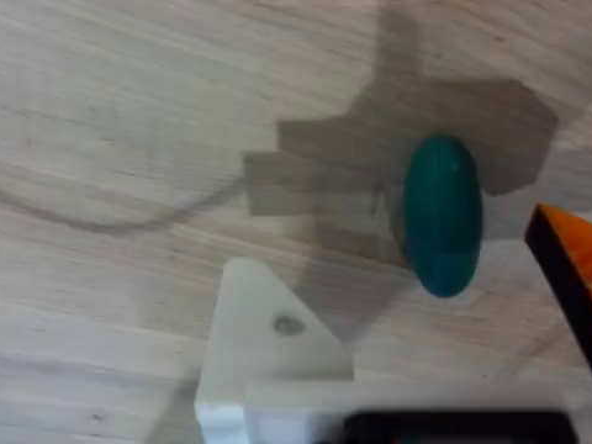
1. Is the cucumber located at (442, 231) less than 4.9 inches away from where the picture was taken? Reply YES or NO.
NO
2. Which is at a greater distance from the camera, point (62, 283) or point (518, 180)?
point (62, 283)
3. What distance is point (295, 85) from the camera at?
7.1 inches
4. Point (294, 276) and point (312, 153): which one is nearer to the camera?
point (312, 153)
